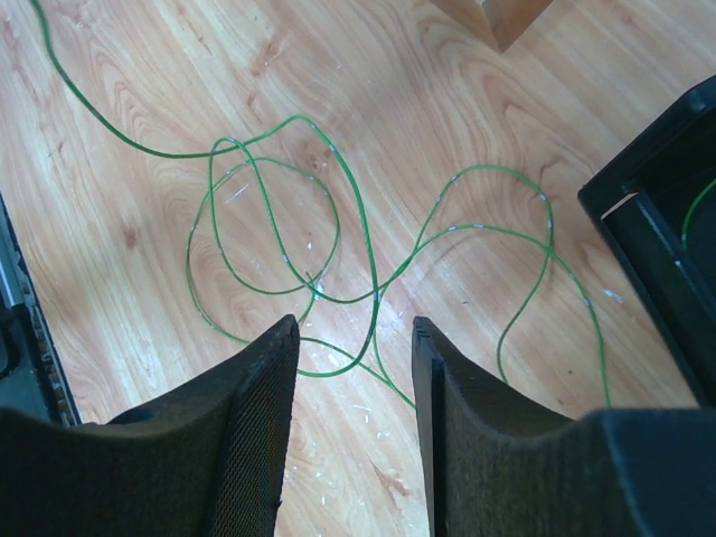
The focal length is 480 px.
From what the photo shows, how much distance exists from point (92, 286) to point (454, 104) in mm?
309

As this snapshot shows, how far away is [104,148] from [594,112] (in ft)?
1.20

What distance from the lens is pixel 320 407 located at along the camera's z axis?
283 millimetres

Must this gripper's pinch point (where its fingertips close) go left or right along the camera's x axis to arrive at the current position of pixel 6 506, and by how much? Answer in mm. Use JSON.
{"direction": "left", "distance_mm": 25}

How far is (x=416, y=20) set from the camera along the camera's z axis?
0.922ft

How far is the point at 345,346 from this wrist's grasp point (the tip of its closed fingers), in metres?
0.13

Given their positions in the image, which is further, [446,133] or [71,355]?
[71,355]

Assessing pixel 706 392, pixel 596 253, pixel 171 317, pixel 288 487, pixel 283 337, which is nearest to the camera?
pixel 283 337

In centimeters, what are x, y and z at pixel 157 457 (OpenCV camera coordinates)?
(-2.1, 2.0, 5.2)

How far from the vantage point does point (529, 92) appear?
246mm

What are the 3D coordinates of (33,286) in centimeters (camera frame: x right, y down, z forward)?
(-28.3, 1.6, 42.7)

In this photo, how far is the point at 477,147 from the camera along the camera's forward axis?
0.26 metres

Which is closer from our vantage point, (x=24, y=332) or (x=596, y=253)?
(x=596, y=253)

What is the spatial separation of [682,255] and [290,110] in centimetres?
24.0

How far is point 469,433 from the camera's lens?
6.2cm

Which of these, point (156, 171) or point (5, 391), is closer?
point (156, 171)

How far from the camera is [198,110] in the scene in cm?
35.5

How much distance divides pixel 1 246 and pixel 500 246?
44.8 cm

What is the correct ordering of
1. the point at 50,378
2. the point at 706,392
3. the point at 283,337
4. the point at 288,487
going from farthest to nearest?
the point at 50,378 → the point at 288,487 → the point at 706,392 → the point at 283,337

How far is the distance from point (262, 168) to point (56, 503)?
11.65 inches

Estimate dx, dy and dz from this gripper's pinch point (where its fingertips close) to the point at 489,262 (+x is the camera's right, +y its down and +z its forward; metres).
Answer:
(0.068, -0.022, 0.098)

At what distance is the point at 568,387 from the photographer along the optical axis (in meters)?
0.22

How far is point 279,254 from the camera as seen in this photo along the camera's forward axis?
308mm

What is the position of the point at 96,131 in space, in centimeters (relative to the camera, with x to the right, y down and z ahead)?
(-21.8, -11.4, 40.6)

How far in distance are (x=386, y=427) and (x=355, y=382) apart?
0.03 meters

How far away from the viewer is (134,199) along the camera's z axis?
37.5 centimetres

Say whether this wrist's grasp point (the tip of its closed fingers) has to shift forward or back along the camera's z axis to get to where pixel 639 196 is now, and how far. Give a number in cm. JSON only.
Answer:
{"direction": "forward", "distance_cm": 2.9}
